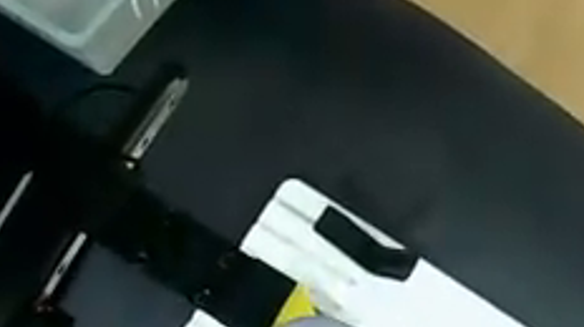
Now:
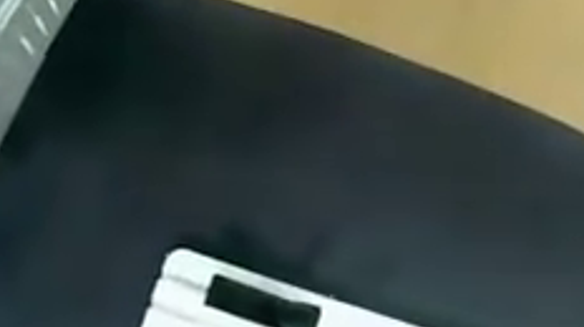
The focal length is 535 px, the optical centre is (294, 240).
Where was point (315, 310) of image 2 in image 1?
[410, 259]
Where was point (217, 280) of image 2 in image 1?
[329, 211]
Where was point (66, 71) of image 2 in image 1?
out of view
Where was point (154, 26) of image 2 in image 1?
out of view
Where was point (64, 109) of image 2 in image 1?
[206, 31]
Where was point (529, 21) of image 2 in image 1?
out of view
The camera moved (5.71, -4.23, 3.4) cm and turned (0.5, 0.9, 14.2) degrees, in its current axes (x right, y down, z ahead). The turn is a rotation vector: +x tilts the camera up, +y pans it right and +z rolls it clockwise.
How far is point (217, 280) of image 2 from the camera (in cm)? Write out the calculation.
Same point in image 1: (329, 211)
Lens distortion: small
Corrected for the turn = (329, 211) rotated by (-0.5, -0.9, -14.2) degrees = (313, 209)
Parallax in x = 313 − 217 = 96 px
Pixels from centre = 313 − 294 = 19 px
Depth = (focal length × move right − pixels from centre × move ahead) / parallax = (535 × 5.71 − 19 × 3.4) / 96 = (3054.85 − 64.6) / 96 = 2990.25 / 96 = 31.1 cm
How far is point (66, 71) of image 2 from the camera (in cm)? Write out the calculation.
Same point in image 1: out of view, so can't triangulate
Estimated depth ≈ 36.8 cm
